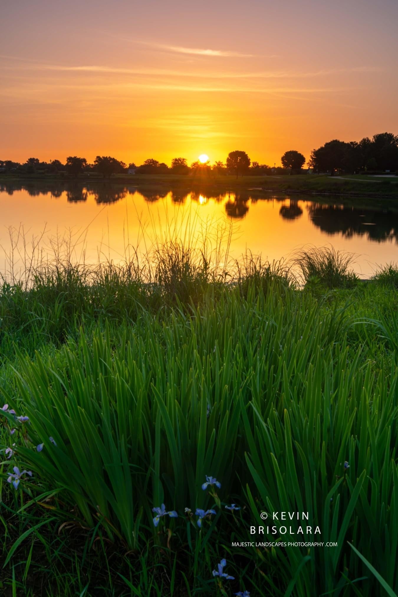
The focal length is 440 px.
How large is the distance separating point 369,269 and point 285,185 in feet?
205

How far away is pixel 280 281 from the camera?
208 inches

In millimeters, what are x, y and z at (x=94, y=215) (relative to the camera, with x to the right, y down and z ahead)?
(-7100, -5644, 30266)

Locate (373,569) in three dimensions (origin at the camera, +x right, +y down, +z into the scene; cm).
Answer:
(41, 64, 104)

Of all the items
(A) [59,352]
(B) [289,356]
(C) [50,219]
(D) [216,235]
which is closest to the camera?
(B) [289,356]

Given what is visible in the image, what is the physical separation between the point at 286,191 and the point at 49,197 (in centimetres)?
4042

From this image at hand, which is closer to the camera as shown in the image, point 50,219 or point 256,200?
point 50,219

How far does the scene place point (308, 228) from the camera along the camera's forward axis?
30609mm

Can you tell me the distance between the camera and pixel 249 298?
379 cm

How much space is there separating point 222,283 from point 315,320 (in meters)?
2.28

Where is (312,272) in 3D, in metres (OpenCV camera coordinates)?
(2.45, -0.56, 9.56)

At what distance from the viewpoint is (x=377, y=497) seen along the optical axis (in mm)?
1240

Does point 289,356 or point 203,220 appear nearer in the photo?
point 289,356

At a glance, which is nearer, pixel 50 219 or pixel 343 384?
pixel 343 384

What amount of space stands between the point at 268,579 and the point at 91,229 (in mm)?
26459

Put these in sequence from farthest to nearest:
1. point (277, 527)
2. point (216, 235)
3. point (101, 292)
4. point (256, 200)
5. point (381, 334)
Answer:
point (256, 200), point (216, 235), point (101, 292), point (381, 334), point (277, 527)

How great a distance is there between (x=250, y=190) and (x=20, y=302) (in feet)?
243

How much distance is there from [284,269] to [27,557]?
5697 mm

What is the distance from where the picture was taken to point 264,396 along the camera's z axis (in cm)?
190

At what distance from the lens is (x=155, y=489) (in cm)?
147

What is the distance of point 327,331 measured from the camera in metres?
3.07

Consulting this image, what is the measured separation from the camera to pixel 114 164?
2977 inches

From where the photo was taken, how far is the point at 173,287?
5.32 metres
